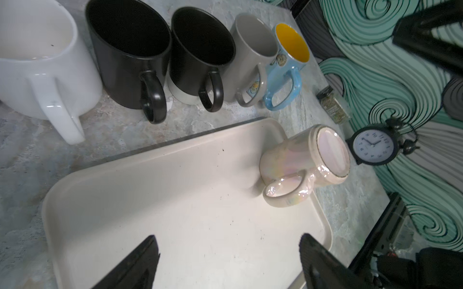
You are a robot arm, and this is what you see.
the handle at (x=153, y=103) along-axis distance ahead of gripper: 12.6 cm
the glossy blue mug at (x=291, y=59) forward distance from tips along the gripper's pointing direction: 24.2 cm
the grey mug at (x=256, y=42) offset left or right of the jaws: Right by 5.3 cm
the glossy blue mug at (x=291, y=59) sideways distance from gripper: Right by 11.0 cm
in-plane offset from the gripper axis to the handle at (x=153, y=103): Left by 8.3 cm and up by 4.8 cm
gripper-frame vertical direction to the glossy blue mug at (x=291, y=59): Up
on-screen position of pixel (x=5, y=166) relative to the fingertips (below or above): Above
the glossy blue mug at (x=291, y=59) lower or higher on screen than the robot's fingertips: Higher
